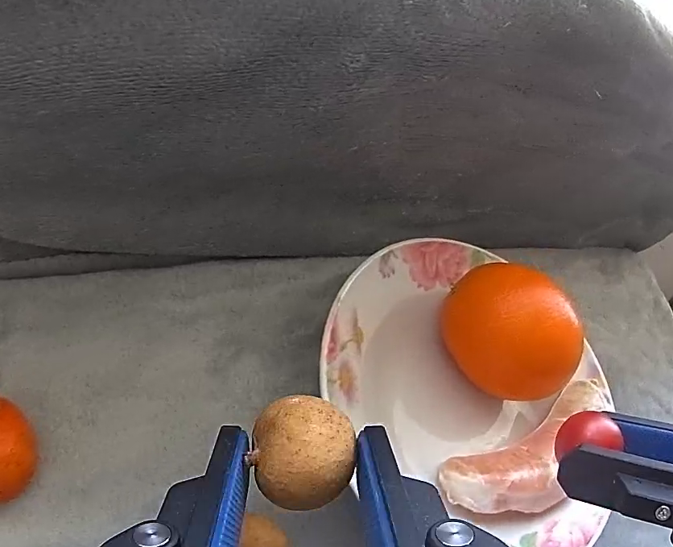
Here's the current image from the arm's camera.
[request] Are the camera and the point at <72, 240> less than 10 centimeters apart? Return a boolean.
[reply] False
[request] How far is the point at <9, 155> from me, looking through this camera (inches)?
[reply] 5.7 inches from the camera.
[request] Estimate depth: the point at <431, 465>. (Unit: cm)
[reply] That's 21.5 centimeters.
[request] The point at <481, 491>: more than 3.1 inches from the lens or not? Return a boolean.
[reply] True
